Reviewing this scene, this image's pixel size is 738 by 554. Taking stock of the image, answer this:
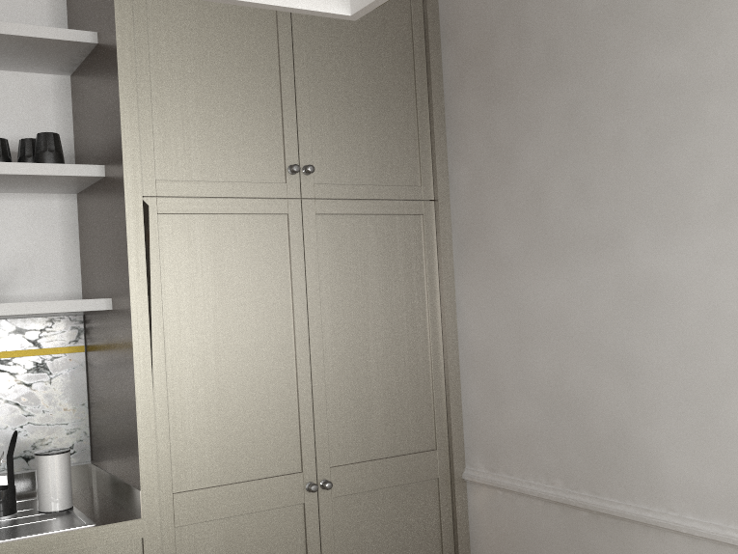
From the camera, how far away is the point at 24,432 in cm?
254

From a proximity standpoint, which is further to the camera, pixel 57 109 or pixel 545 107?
pixel 57 109

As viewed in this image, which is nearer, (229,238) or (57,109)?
(229,238)

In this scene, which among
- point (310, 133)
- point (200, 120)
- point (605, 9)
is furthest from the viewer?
point (310, 133)

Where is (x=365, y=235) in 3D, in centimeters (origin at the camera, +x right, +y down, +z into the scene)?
(-1, -13, 263)

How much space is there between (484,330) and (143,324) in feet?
3.39

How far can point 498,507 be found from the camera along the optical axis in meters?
2.61

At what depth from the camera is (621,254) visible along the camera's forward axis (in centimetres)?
217

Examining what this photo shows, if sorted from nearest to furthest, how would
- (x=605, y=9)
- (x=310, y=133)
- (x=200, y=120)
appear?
(x=605, y=9) → (x=200, y=120) → (x=310, y=133)

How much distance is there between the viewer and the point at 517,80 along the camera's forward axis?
2473 mm

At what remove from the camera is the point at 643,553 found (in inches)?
84.0

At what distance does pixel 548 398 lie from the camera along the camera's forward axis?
2.40 metres

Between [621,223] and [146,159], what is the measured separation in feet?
4.08

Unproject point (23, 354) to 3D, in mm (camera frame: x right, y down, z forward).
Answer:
(-1042, 234, 2554)

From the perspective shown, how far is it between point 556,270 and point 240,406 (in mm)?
953

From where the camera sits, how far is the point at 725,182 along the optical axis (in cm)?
191

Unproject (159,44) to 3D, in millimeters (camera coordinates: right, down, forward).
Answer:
(-568, -629, 2319)

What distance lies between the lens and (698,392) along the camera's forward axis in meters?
1.98

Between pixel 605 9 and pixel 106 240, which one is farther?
pixel 106 240

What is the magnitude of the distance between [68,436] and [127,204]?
838 millimetres

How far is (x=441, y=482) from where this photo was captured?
2.71 metres

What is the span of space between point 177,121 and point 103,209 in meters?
0.33

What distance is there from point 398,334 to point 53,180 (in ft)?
3.66
